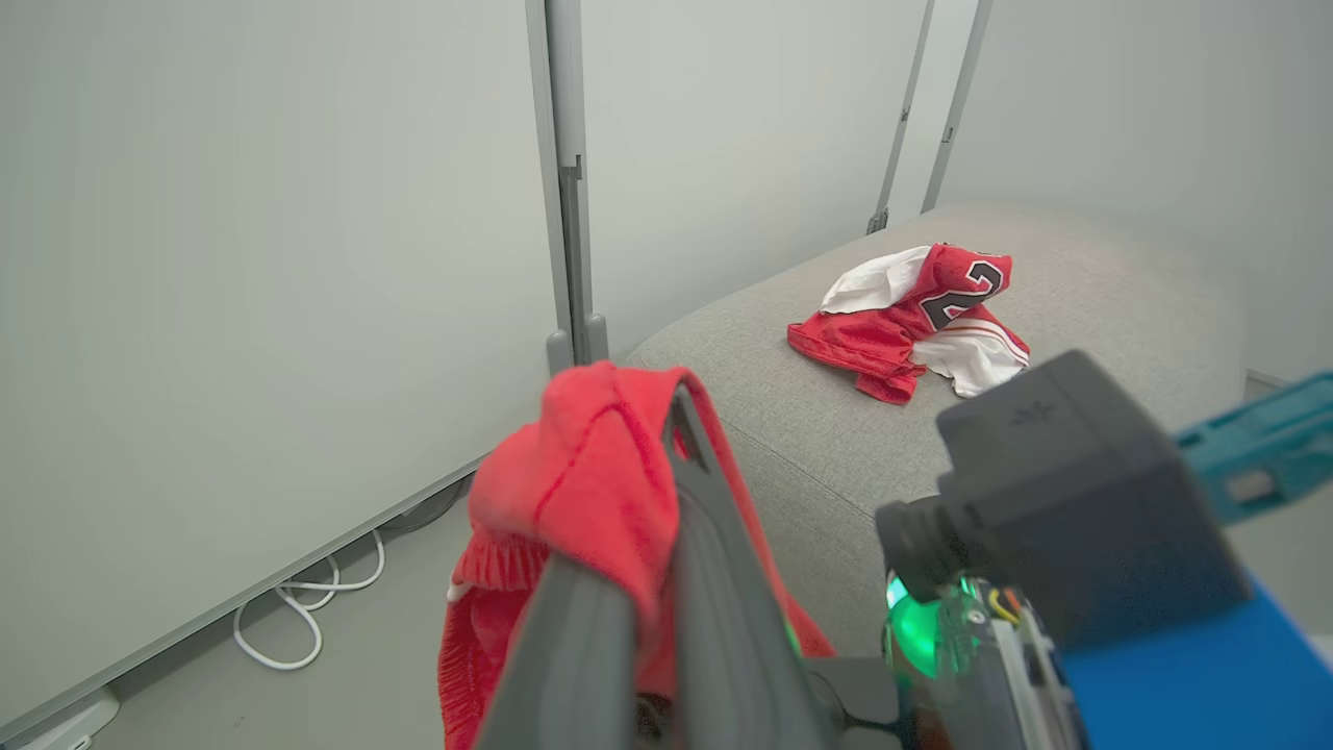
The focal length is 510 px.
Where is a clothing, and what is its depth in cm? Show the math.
Position in the image: (900, 324)
Endpoints: (797, 350), (990, 312)
Size in the image = √((990 - 797)² + (350 - 312)²) = 197 px
Actual size ≈ 18.5 cm
Depth = focal length · actual size / size in the image = 510 · 18.5 / 197 = 47.9 cm
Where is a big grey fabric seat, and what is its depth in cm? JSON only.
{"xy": [1122, 295], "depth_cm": 63.7}
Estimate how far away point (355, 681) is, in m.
0.582
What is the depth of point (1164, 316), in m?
0.609
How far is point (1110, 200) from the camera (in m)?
1.067
